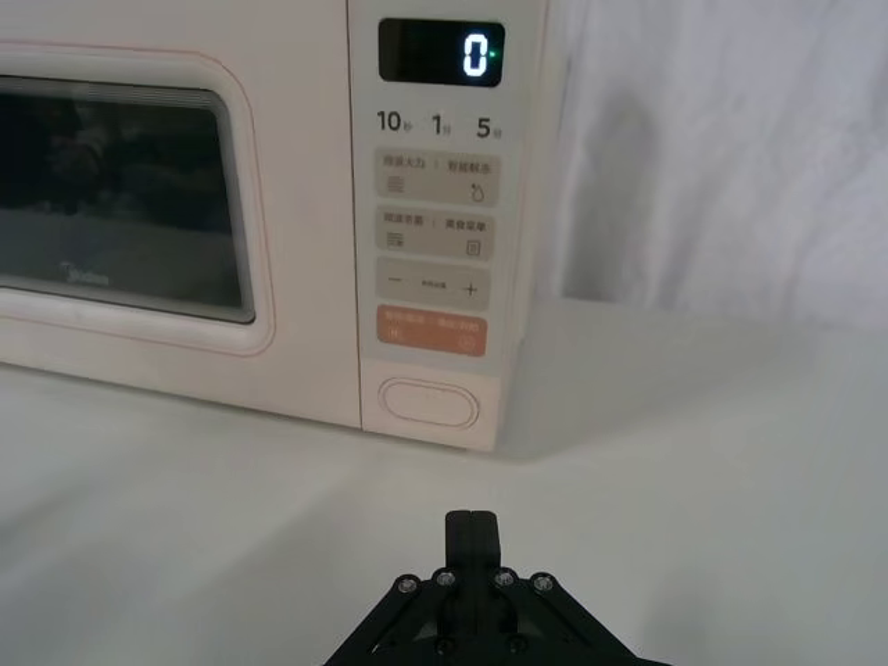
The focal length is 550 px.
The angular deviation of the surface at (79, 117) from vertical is 5°.
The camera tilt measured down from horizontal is 29°.
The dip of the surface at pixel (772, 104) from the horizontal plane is 86°.
